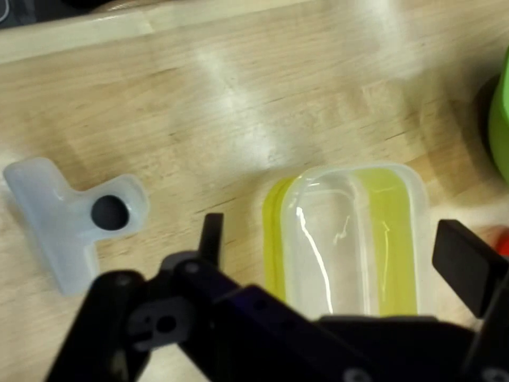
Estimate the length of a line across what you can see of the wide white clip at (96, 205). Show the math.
Actual span: about 7.0 cm
Opposite edges: (32, 234), (141, 185)
Apparent span = sqrt((141 - 32)^2 + (234 - 185)^2) = 120 px
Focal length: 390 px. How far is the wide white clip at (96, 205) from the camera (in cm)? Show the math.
Depth = focal length * actual span / apparent span = 390 * 7.0 / 120 = 22.8 cm
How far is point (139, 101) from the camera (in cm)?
27.1
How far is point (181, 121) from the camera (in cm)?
28.3
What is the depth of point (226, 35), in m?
0.29
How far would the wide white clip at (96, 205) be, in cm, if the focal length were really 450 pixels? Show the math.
Depth = focal length * actual span / apparent span = 450 * 7.0 / 120 = 26.2 cm
